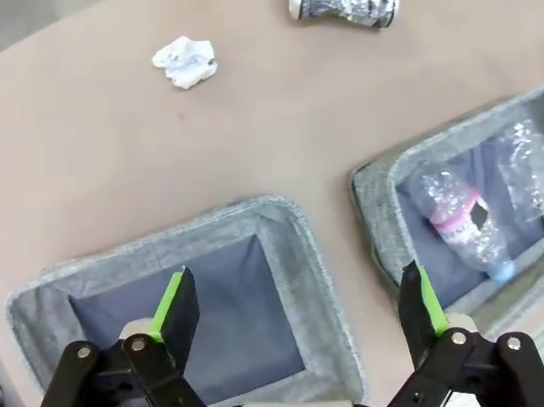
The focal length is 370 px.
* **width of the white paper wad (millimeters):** 56
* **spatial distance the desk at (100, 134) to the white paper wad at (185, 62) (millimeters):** 114
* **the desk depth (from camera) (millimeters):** 352
